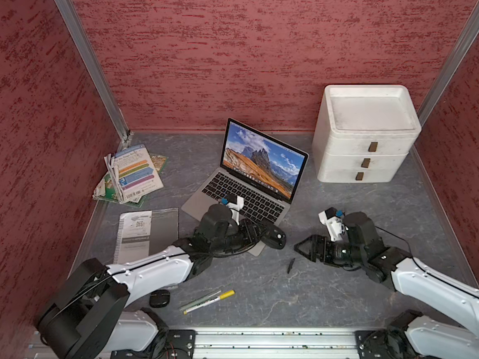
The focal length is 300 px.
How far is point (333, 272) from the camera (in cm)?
87.5
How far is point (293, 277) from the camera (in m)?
0.863
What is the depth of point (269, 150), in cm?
97.1
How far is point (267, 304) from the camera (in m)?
0.820
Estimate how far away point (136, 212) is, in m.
0.979
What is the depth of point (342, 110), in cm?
97.8
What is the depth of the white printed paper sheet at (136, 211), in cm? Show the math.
Endpoints: (120, 212), (151, 210)
Real size ≈ 9.7 cm
Apparent size = √((151 - 120)² + (212 - 210)²) = 31 px
Depth = focal length · real size / apparent size = 300 · 9.7 / 31 = 93.9 cm
